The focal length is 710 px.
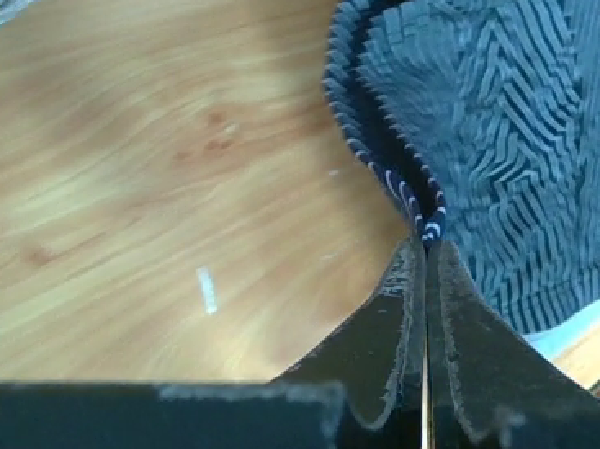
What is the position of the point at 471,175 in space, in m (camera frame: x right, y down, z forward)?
(0.084, -0.024, 0.337)

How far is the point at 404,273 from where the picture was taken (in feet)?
0.387

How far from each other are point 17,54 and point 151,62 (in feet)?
0.136

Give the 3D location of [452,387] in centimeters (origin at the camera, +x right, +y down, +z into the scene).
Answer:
(1.6, 1.7, 7.4)

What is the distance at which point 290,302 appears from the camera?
0.326 meters

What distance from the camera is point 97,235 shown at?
0.903 ft

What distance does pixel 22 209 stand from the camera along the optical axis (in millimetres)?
261

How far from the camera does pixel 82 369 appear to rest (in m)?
0.294

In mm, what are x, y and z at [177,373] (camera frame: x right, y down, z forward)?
(-49, 61, 314)

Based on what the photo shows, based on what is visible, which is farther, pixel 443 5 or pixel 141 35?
pixel 443 5

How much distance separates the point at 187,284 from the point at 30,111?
0.297ft

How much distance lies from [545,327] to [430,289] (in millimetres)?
315

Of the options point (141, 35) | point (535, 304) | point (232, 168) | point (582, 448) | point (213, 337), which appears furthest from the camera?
point (535, 304)

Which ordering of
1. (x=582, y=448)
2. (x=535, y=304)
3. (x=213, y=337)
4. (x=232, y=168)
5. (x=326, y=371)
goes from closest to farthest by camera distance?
(x=582, y=448) → (x=326, y=371) → (x=232, y=168) → (x=213, y=337) → (x=535, y=304)

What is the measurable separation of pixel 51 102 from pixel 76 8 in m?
0.032

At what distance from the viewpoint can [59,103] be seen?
25.2cm

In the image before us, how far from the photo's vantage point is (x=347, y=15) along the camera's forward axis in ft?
0.914

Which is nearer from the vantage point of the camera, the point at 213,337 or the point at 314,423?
the point at 314,423

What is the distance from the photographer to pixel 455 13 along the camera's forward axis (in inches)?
11.56

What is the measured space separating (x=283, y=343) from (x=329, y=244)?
50 mm

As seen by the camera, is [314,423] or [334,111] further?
[334,111]

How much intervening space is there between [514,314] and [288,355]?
0.428 feet

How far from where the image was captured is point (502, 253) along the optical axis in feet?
1.199
